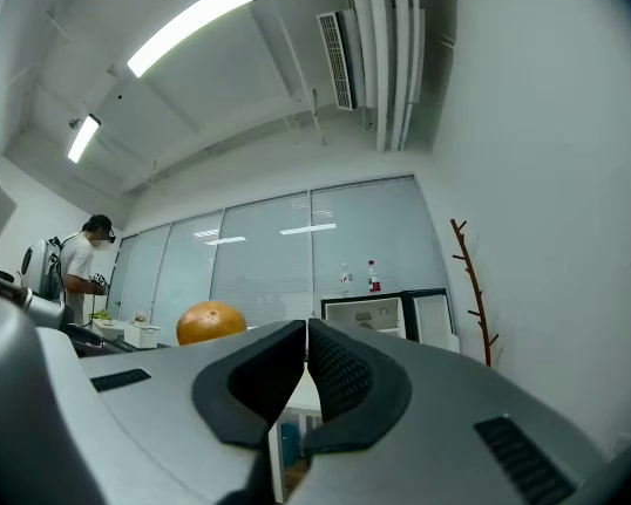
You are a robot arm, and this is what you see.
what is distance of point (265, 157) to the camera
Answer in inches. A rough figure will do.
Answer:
82 in
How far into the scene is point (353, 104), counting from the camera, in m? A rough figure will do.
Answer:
1.30 m
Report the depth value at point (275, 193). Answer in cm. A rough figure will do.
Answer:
183 cm
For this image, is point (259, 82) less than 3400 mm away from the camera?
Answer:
Yep
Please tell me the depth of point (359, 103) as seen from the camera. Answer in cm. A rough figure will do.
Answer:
131 cm
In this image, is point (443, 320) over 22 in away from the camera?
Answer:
Yep
